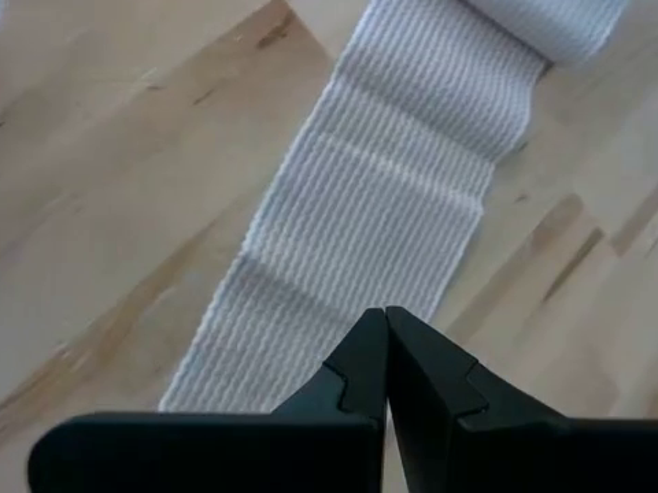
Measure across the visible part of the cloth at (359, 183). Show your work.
True size ≈ 7.6 cm
Endpoints: (294, 142), (464, 249)
Apparent size = √((464 - 294)² + (249 - 142)²) = 201 px
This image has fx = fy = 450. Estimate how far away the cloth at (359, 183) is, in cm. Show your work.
Distance = focal length × true size / apparent size = 450 × 7.6 / 201 = 17.0 cm
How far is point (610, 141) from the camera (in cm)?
20.2
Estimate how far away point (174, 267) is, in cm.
13.7
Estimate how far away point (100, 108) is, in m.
0.13
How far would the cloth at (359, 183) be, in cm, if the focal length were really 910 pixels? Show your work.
Distance = focal length × true size / apparent size = 910 × 7.6 / 201 = 34.4 cm
